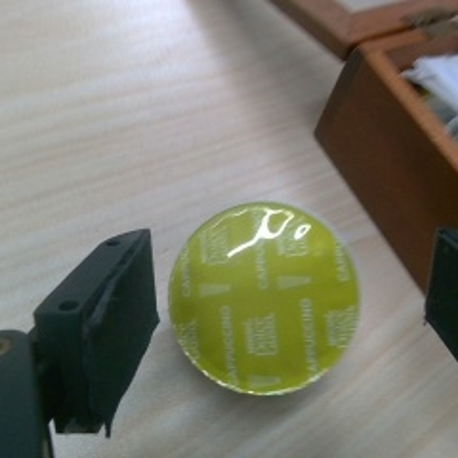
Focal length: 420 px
Checking: how far is the green capsule from my camera right now? -> 10.8 cm
How wide is the green capsule, so I know how far to open the claw? -> 4.5 cm
